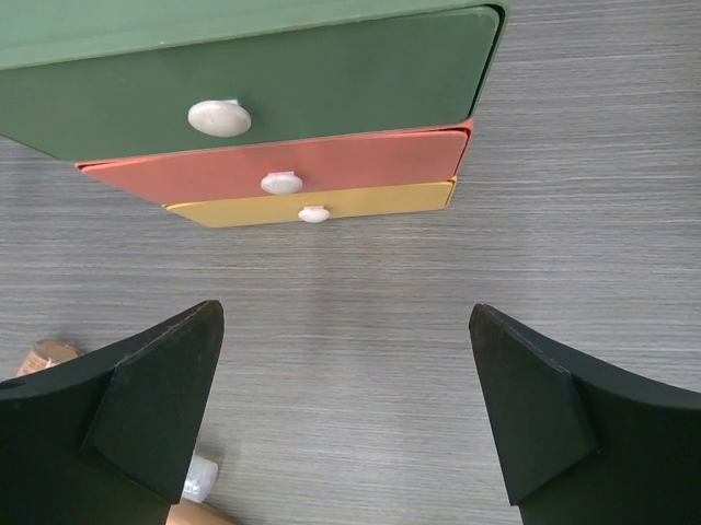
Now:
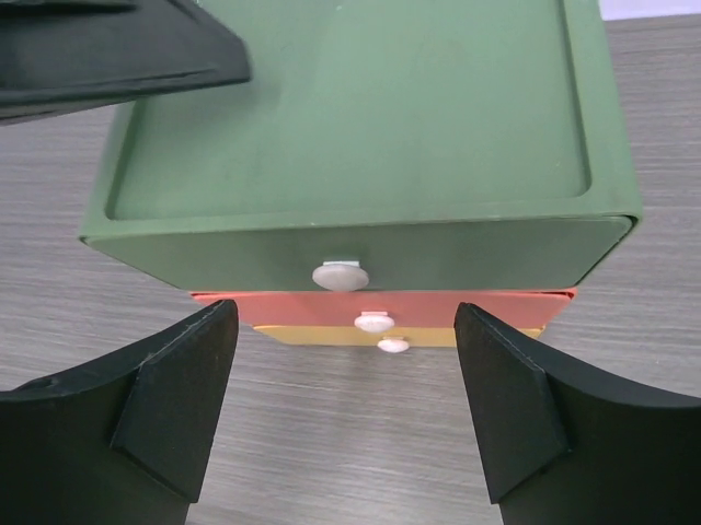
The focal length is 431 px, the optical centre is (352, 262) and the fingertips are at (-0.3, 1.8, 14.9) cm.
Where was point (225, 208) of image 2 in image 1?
[61, 33]
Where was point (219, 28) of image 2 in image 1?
out of view
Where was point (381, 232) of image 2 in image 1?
[244, 50]
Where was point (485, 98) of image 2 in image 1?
out of view
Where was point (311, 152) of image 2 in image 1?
out of view
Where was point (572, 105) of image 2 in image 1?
out of view
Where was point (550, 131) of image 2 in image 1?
out of view
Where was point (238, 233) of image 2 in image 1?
[80, 63]
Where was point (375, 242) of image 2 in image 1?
[241, 64]
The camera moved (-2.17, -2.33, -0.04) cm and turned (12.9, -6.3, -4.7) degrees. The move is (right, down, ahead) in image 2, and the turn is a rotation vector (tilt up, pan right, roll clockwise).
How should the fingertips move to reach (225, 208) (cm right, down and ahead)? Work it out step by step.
Same point in image 1: (61, 33)
Lens distortion: small
Corrected for the turn = (61, 33) rotated by (-12.9, 6.3, 4.7) degrees = (160, 138)
Shift in y = 138 - 208 = -70 px
Pixels from centre = 138 - 262 = -124 px
Depth = (focal length * move down - pixels from centre * move ahead) / shift = (431 * (-2.33) - (-124) * (-0.04)) / (-70) = (-1004.23 - 4.96) / (-70) = -1009.19 / (-70) = 14.4 cm
Right of the camera = (x - centre x) * depth / focal length = (225 - 352) * 14.4 / 431 = -4.2 cm
Down from the camera = (y - centre y) * depth / focal length = (208 - 262) * 14.4 / 431 = -1.8 cm
Offset = (right, down, depth) - fingertips = (-4.2, -1.8, 14.4) - (-0.3, 1.8, 14.9) = (-3.9, -3.6, -0.5) cm
Between the fingers? no
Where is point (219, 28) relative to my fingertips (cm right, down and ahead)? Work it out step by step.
Same point in image 1: out of view, so can't triangulate
Depth by eye ≈ 13.1 cm
Right of the camera = (x - centre x) * depth / focal length = (219 - 352) * 13.1 / 431 = -4.0 cm
Down from the camera = (y - centre y) * depth / focal length = (28 - 262) * 13.1 / 431 = -7.1 cm
Offset = (right, down, depth) - fingertips = (-4.0, -7.1, 13.1) - (-0.3, 1.8, 14.9) = (-3.7, -8.9, -1.8) cm
Between the fingers? no
